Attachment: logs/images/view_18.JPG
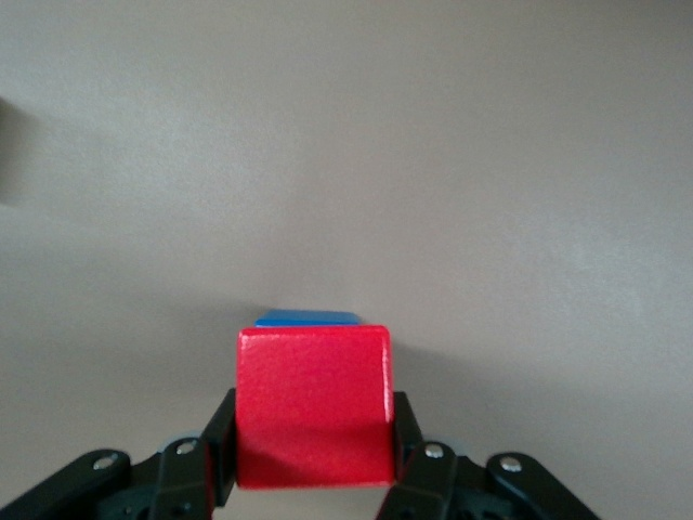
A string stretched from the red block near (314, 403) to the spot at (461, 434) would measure 5.3 in.
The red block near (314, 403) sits 5.5 in from the camera.
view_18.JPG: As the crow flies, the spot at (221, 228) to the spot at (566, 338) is 8.2 in.
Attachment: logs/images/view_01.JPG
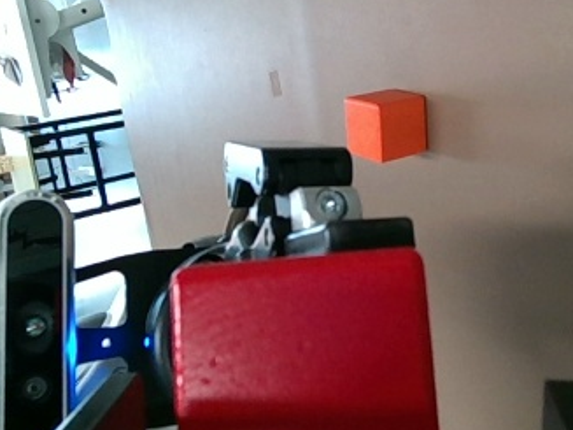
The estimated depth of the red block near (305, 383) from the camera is 5.6 in.
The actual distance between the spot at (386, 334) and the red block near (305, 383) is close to 0.8 in.
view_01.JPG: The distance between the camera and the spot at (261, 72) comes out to 31.8 in.
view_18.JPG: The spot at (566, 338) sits 9.6 in from the camera.
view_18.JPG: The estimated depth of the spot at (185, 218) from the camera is 9.1 in.
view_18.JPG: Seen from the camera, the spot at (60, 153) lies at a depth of 9.0 in.
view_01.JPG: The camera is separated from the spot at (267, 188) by 8.7 in.
